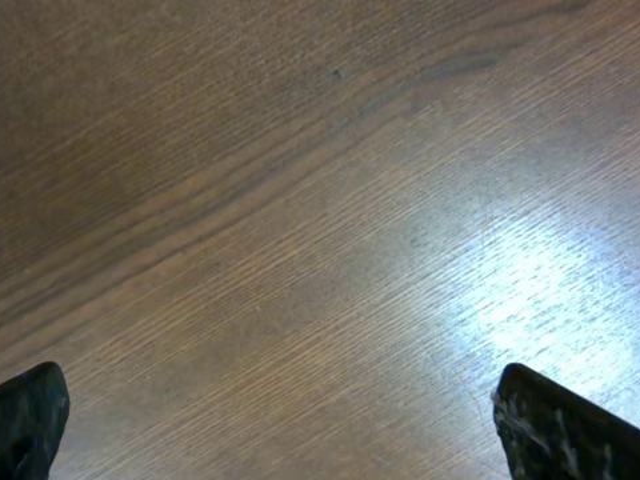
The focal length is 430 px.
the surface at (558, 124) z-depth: 8.8 inches
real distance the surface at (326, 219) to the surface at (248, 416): 4.2 inches
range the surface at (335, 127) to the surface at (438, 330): 4.5 inches
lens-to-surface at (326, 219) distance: 8.2 inches
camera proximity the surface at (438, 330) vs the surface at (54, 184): the surface at (54, 184)
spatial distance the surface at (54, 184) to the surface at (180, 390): 4.4 inches
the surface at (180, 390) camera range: 8.1 inches
